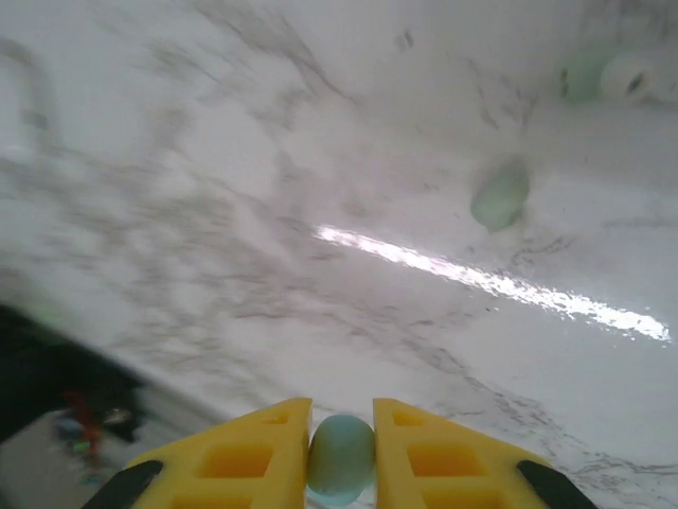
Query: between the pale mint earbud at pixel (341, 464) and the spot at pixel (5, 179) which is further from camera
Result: spot at pixel (5, 179)
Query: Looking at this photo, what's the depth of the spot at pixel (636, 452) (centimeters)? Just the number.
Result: 16.5
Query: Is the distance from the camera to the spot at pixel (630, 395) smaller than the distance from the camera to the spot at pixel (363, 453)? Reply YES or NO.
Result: NO.
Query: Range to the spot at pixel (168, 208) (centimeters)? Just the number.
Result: 22.9
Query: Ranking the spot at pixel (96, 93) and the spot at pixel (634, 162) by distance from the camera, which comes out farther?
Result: spot at pixel (96, 93)
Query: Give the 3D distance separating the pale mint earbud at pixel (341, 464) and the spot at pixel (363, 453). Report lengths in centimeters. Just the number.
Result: 0.5
